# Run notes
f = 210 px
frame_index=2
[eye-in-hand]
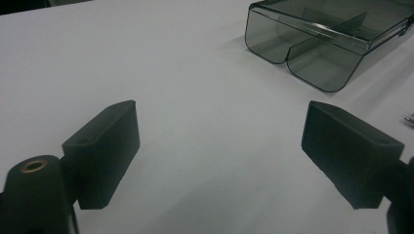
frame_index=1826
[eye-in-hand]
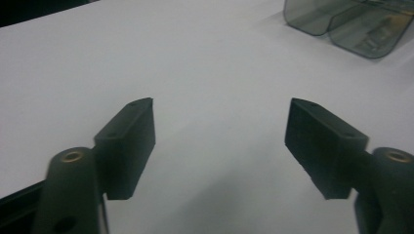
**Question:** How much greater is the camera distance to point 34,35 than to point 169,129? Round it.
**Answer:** 5 inches

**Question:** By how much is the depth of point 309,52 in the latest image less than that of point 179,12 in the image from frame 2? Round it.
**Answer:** 5 inches

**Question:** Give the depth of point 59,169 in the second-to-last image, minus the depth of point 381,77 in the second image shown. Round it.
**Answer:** -5 inches

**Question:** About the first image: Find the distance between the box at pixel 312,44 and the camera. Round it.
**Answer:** 7 inches

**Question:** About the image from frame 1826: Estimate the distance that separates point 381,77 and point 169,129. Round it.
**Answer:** 7 inches

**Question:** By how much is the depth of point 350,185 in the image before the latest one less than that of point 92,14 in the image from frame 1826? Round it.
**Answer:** 10 inches

